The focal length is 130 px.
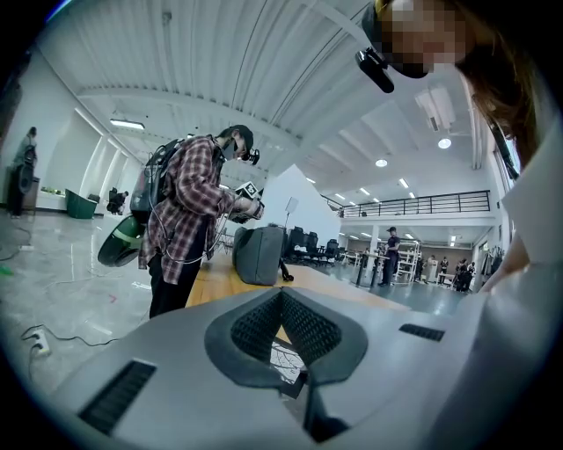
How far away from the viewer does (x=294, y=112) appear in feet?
5.794

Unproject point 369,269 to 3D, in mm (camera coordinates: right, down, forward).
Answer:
(3301, 1733, 4233)

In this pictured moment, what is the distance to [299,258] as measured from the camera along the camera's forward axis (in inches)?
158.37

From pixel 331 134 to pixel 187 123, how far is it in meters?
2.953

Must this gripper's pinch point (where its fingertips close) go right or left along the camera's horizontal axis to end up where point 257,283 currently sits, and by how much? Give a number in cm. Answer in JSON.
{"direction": "left", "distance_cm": 11.4}

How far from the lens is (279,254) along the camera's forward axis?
24.15 inches

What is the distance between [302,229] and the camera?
13.519 feet

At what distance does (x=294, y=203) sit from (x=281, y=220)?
70.0 cm

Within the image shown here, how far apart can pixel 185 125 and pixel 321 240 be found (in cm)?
534.2

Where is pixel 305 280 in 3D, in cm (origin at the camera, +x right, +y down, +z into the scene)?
(16.5, 38.5, 82.9)

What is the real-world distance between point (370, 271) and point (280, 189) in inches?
171.90

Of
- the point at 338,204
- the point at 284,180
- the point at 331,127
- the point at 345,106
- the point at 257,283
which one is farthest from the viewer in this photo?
the point at 338,204

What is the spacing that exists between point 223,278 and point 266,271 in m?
0.198

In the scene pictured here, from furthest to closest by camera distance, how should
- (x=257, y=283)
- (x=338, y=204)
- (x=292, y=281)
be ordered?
(x=338, y=204), (x=292, y=281), (x=257, y=283)

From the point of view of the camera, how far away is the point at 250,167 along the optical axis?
3819 mm

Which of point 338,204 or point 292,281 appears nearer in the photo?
point 292,281

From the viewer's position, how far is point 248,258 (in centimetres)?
58.3

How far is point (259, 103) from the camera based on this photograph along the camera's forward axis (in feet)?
5.488

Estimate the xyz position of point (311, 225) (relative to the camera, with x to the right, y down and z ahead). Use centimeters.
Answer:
(108.9, 9.5, 456.1)

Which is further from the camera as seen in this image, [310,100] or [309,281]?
[310,100]

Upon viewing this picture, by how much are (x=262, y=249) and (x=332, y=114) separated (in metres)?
2.123

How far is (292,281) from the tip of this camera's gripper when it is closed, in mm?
712

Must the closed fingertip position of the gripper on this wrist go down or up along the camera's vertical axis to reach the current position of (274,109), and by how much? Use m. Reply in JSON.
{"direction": "up", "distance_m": 1.898}

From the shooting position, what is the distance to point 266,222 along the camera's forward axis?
3662 millimetres

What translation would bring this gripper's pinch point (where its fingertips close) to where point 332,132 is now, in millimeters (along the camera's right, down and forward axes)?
(777, -1415, 1585)

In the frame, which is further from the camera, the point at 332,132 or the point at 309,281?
the point at 332,132

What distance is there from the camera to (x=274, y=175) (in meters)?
3.686
